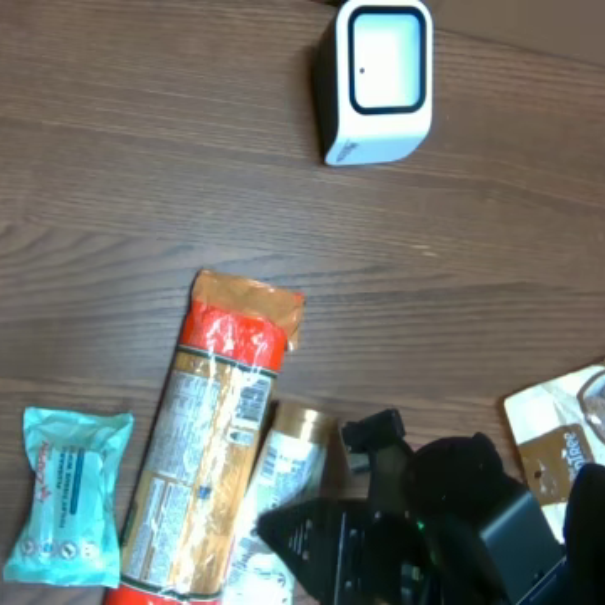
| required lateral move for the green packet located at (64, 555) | left |
